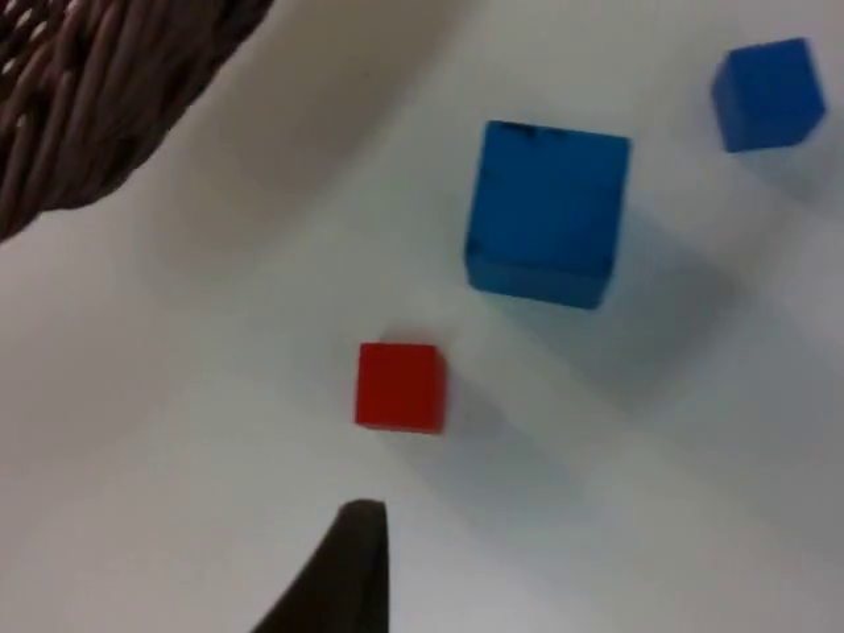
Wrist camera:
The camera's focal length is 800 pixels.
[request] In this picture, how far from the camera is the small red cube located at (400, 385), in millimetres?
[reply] 284 millimetres
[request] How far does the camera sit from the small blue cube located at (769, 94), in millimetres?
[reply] 293 millimetres
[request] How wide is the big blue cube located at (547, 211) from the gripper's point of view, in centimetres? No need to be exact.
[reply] 5 centimetres
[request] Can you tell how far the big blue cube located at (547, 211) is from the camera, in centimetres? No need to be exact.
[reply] 27 centimetres
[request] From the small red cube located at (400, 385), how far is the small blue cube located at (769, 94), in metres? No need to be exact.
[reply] 0.17 metres
